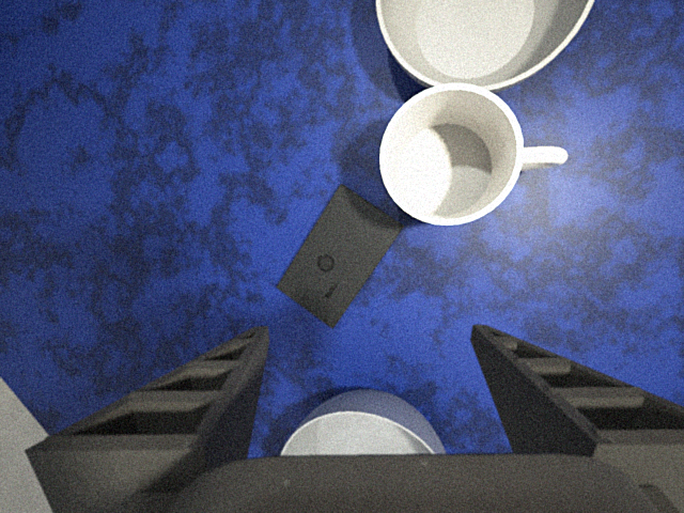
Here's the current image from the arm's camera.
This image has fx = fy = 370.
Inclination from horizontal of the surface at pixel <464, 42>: 0°
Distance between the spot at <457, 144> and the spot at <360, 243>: 12.3 cm
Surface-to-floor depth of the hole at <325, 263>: 0.8 cm
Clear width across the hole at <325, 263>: 1.8 cm
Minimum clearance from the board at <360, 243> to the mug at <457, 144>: 1.7 cm
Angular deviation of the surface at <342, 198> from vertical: 90°
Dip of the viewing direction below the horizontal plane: 74°
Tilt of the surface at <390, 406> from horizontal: 83°
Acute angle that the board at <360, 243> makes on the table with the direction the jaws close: 56°
